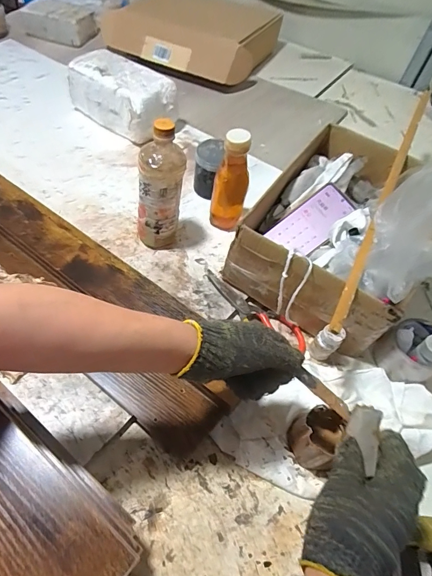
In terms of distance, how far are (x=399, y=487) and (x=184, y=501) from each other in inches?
9.32

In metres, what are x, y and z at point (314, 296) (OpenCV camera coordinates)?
(0.129, 0.022, 0.551)

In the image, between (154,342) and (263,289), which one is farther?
(263,289)

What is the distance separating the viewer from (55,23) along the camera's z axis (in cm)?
111.2

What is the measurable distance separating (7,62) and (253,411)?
1.175 meters

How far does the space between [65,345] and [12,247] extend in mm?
418

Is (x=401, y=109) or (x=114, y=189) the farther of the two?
(x=401, y=109)

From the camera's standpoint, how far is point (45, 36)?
113.3 centimetres

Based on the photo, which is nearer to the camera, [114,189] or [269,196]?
[269,196]

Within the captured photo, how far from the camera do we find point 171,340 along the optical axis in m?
0.319

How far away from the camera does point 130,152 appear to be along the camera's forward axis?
82.4cm

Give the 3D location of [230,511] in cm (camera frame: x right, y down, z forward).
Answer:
(1.5, 28.0, 41.6)

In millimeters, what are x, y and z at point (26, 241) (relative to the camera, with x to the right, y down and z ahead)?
(-332, -75, 588)

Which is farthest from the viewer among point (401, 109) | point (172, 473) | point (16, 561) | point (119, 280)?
point (401, 109)

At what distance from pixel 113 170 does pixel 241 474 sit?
0.658m

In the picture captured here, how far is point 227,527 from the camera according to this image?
0.402 meters

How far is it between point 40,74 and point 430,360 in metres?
1.155

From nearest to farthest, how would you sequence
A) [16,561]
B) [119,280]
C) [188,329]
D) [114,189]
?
[16,561] < [188,329] < [119,280] < [114,189]

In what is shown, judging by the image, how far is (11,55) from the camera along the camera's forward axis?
107.7cm

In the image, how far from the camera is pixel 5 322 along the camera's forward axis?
0.243 meters

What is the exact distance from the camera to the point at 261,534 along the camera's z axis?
40.8 centimetres

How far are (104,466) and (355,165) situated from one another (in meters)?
0.620

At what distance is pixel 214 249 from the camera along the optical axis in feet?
2.234
